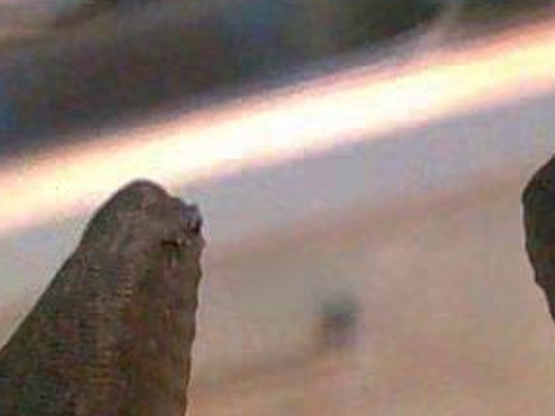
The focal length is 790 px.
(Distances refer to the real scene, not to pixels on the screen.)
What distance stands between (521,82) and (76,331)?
27.2cm

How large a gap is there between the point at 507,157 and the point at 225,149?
11.4 cm

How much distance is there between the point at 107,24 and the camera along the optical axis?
738 millimetres

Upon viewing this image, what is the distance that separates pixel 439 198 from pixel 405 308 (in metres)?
0.06

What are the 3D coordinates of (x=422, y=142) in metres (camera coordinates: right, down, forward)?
(0.056, -0.025, 0.302)

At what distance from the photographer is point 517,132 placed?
0.30 metres

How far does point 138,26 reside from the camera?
0.72m

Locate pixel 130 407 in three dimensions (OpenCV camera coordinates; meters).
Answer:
(-0.013, 0.018, 0.073)

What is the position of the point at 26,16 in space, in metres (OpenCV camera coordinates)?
(-0.253, -0.193, 0.790)

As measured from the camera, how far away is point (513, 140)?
1.004 ft

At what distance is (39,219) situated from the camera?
0.31 m

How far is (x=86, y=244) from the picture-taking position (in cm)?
8.8

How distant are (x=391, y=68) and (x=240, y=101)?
0.07 m

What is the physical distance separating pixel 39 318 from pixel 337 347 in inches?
10.89

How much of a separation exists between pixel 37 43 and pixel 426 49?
462mm

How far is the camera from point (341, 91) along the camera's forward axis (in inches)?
13.89

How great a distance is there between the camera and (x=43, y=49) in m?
0.72

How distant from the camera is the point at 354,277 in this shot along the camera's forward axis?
0.33 metres
